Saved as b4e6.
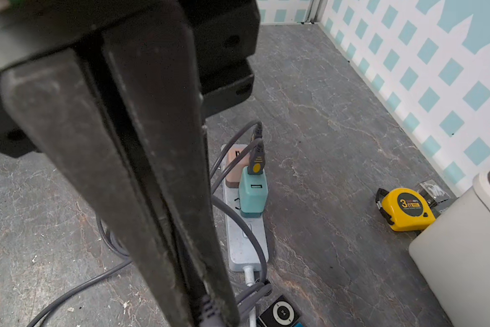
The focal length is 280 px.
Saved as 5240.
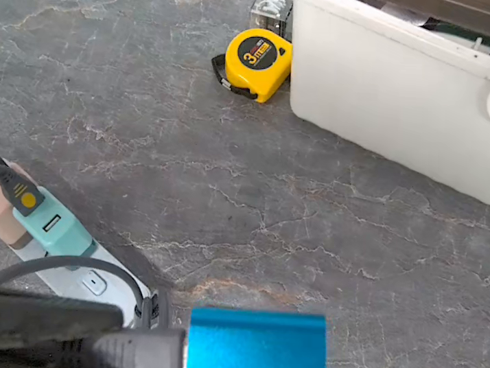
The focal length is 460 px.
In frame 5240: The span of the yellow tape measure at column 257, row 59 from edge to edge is 6.3 centimetres.
